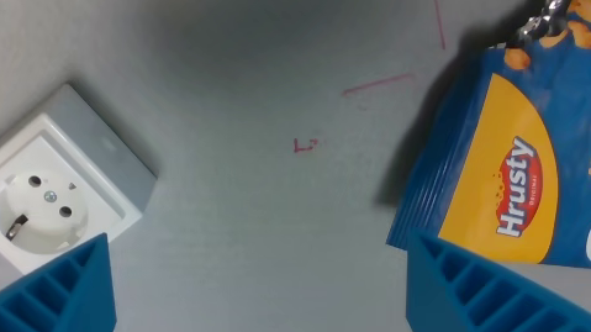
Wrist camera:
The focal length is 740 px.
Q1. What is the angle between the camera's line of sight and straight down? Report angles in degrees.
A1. 21

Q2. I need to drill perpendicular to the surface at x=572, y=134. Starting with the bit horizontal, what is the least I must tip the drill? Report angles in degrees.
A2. 88

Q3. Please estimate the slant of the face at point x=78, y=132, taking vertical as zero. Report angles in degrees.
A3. 1

